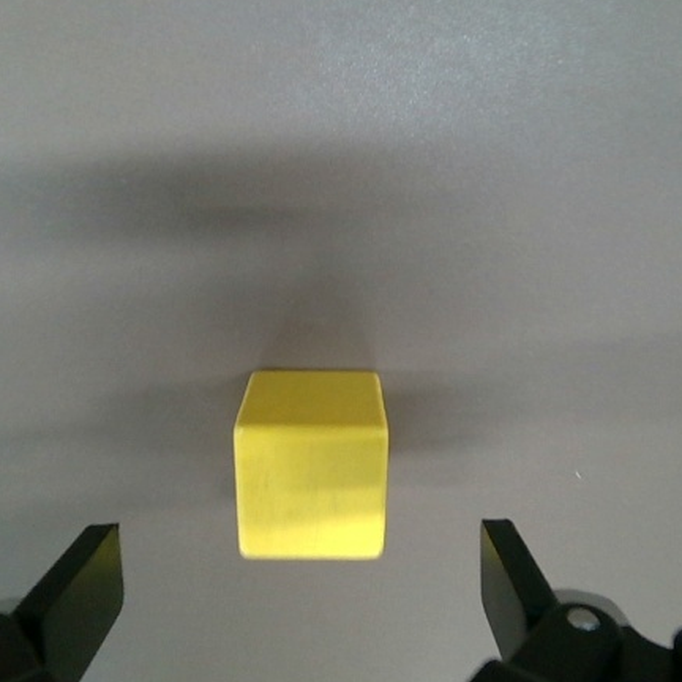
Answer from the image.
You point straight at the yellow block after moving 0.00 m right and 0.02 m up.
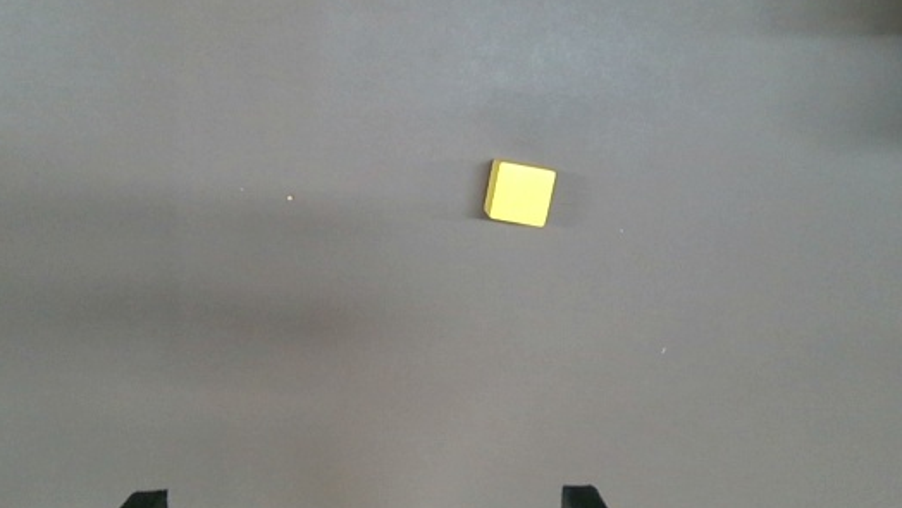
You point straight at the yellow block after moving 0.11 m right and 0.07 m up.
